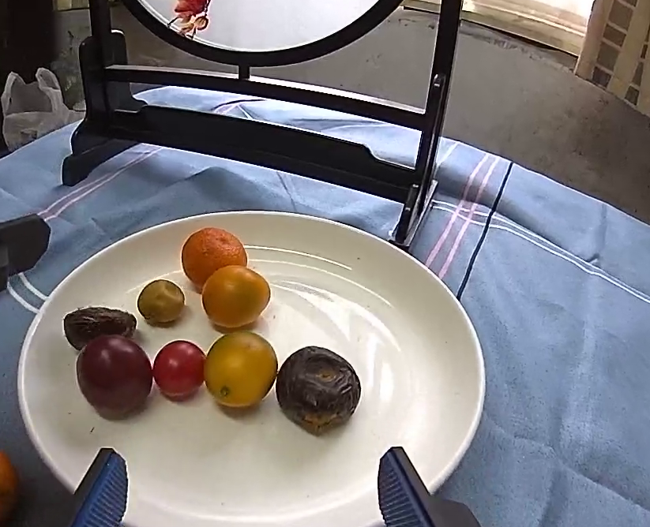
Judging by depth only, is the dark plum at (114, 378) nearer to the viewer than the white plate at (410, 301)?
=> Yes.
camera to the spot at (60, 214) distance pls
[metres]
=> It's 0.391 m away.
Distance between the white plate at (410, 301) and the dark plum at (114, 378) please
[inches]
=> About 7.3 in, straight-line.
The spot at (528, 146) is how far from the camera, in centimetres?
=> 98.1 cm, roughly.
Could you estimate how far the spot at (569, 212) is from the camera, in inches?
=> Somewhere near 19.8 in.
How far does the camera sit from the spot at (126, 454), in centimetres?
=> Looks like 21.2 cm.
